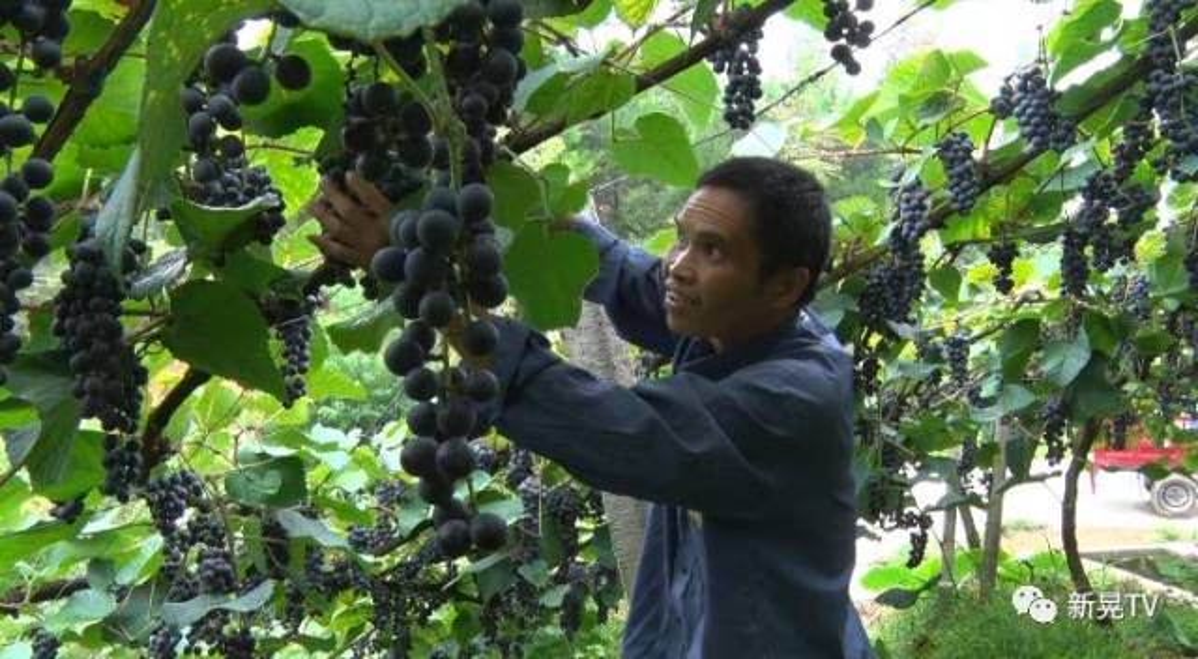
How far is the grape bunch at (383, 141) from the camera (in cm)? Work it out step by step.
Edges: (339, 121), (432, 157)
Actual span ~ 6.2 cm
Span in pixels = sqrt((432 - 339)**2 + (157 - 121)**2) = 100 px
Focal length ~ 1220 px
Distance = focal length * actual span / span in pixels = 1220 * 6.2 / 100 = 75.6 cm
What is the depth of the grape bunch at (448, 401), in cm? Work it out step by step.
Edges: (429, 190), (483, 552)
Actual span ~ 19.8 cm
Span in pixels = sqrt((483 - 429)**2 + (552 - 190)**2) = 366 px
Distance = focal length * actual span / span in pixels = 1220 * 19.8 / 366 = 66.0 cm
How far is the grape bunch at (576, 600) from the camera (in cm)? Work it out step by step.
Edges: (581, 563), (568, 637)
Actual span ~ 18.3 cm
Span in pixels = sqrt((581 - 568)**2 + (637 - 563)**2) = 75 px
Distance = focal length * actual span / span in pixels = 1220 * 18.3 / 75 = 297.7 cm
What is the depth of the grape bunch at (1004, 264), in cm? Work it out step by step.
Edges: (1005, 240), (998, 292)
Actual span ~ 11.8 cm
Span in pixels = sqrt((1005 - 998)**2 + (292 - 240)**2) = 52 px
Distance = focal length * actual span / span in pixels = 1220 * 11.8 / 52 = 276.8 cm
